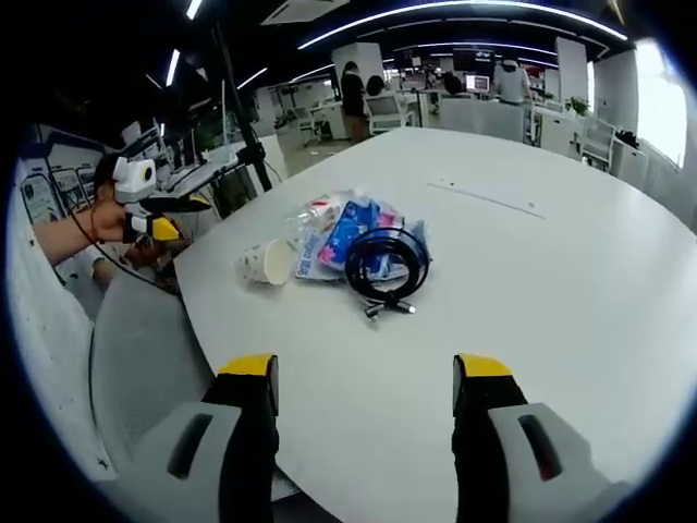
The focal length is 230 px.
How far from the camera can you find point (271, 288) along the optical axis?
0.352m

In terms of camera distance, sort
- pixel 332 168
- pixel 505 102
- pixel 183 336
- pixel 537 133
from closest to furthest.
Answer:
pixel 183 336
pixel 332 168
pixel 505 102
pixel 537 133

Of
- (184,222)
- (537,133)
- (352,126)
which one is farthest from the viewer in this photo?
(352,126)

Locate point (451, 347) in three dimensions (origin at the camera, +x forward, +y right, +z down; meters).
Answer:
(0.228, 0.102, 0.104)

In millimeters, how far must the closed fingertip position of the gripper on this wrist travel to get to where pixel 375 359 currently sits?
126

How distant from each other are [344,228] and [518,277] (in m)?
0.286

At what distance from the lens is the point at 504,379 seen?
68mm

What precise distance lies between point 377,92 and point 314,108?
236.5 cm

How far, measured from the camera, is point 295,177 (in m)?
0.731

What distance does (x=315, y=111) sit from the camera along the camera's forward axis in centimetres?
398.4

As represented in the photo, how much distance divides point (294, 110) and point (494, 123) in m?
4.637

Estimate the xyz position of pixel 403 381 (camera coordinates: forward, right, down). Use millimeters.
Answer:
(211, 46, 134)

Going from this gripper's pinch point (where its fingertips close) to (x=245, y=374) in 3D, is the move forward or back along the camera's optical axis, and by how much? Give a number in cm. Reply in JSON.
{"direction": "back", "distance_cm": 4.9}

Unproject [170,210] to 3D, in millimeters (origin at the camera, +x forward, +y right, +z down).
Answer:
(300, -338, -77)

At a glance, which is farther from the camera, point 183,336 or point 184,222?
point 184,222

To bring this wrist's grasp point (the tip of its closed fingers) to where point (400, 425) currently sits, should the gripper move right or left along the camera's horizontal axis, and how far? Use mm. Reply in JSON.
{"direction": "right", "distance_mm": 28}

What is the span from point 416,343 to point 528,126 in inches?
117.75

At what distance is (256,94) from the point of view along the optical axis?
397.5 centimetres

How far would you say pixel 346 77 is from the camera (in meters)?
2.765

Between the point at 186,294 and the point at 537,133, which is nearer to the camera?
the point at 186,294

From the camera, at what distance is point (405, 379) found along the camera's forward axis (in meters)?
0.212

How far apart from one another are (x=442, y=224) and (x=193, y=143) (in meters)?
1.502

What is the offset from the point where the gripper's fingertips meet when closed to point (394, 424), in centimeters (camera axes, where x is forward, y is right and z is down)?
(4.9, 2.3, 11.1)

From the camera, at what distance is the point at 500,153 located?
2.092 feet

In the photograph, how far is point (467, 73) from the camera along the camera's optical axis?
216.8 cm

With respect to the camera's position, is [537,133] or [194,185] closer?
[194,185]

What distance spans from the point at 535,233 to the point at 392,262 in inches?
10.87
